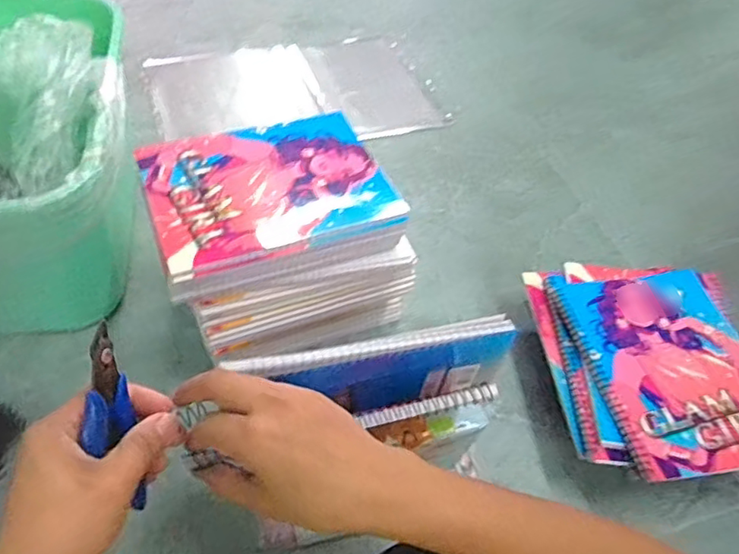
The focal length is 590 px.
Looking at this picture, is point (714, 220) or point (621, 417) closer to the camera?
point (621, 417)

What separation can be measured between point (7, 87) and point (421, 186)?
0.477 metres

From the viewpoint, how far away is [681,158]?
863 millimetres

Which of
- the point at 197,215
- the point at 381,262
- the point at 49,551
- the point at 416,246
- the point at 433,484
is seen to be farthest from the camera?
the point at 416,246

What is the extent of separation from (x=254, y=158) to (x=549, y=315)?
320 millimetres

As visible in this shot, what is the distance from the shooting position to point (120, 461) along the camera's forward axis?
0.286m

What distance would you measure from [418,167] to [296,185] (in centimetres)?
32.0

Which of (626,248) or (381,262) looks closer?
(381,262)

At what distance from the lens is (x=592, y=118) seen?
0.881m

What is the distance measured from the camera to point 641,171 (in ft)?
2.755

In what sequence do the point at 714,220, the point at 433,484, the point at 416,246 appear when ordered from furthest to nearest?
the point at 714,220
the point at 416,246
the point at 433,484

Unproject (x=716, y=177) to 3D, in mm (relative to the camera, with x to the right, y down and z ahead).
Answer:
(483, -139, 853)

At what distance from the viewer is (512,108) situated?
89.0cm

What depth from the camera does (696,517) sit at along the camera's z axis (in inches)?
21.25

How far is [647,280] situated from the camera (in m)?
0.607

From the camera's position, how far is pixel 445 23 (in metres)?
1.066

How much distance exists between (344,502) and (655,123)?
2.657 feet

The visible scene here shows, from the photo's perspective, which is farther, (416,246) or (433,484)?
(416,246)

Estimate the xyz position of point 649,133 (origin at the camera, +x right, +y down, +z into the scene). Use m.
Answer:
(0.405, -0.208, 0.883)

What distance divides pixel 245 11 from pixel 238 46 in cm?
11.5

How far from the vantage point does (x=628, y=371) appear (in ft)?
1.760

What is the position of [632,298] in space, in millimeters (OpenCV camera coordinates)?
(258, 22, 595)

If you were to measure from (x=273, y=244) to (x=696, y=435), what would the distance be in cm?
38.8
